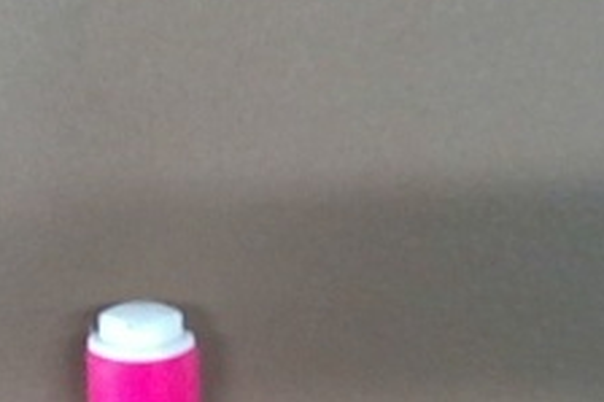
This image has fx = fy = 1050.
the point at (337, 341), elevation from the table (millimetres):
0
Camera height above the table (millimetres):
151
